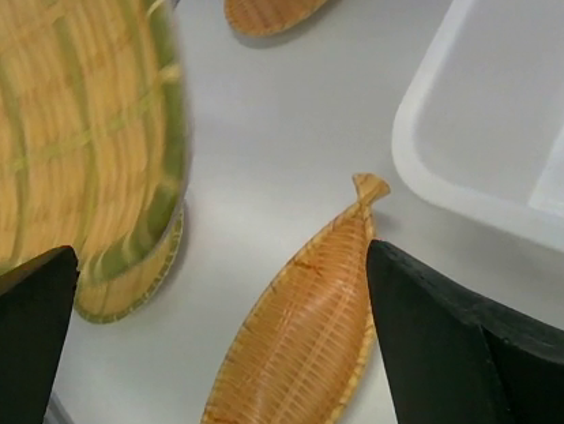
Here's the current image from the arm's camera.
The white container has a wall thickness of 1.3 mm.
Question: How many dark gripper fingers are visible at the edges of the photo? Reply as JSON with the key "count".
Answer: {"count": 2}

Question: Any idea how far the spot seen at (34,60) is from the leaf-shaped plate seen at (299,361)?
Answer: About 0.286 m apart.

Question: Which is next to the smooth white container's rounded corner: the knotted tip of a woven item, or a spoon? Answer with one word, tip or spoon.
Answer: Tip

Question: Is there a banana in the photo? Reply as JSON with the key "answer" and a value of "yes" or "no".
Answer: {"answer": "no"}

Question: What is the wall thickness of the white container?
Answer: It is 1.3 mm.

